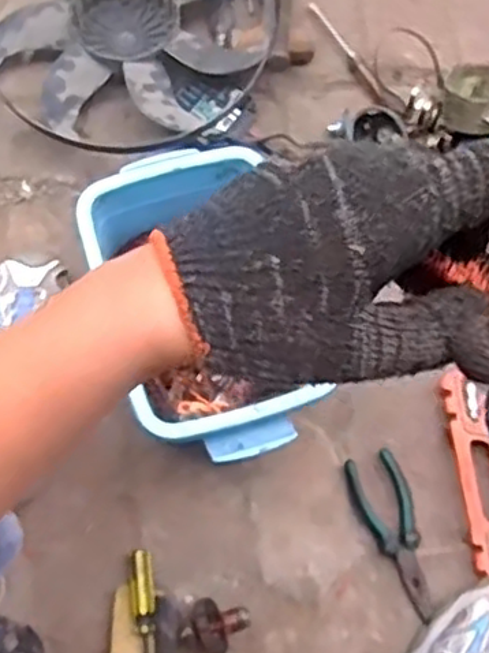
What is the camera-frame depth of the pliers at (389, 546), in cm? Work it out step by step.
Edge pixels: (377, 454), (432, 617)
Physical span across the line of sight ≈ 18.1 cm
Span in the image = √((432 − 377)² + (617 − 454)²) = 172 px
Focal length ≈ 810 px
Distance = focal length × physical span / span in the image = 810 × 18.1 / 172 = 85.2 cm
